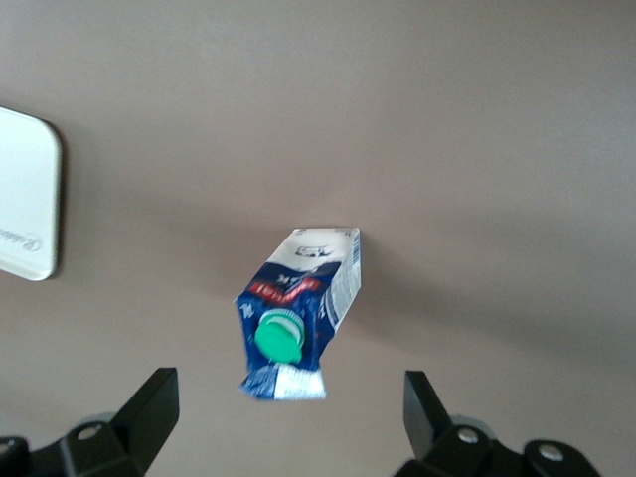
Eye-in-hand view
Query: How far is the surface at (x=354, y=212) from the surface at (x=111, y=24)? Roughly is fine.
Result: 34 cm
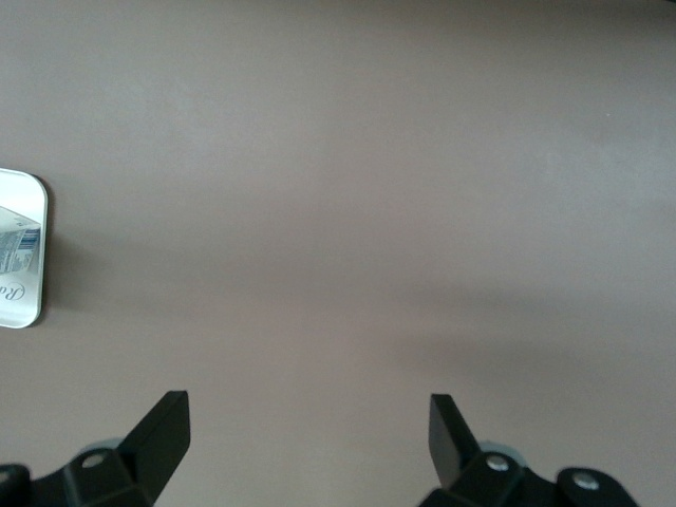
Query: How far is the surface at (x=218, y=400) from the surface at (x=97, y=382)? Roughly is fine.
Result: 18 cm
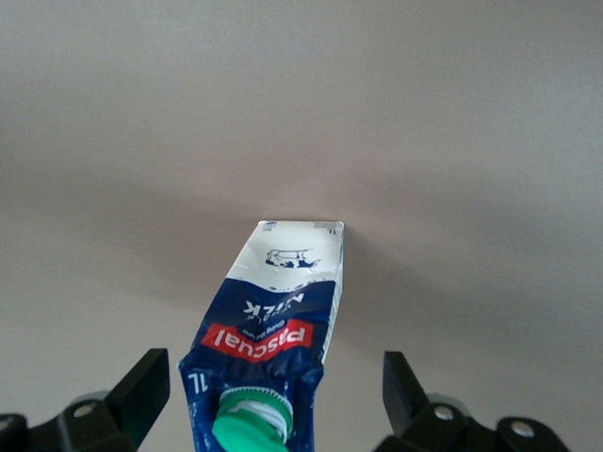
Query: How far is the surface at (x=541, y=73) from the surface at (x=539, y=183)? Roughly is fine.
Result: 8 cm
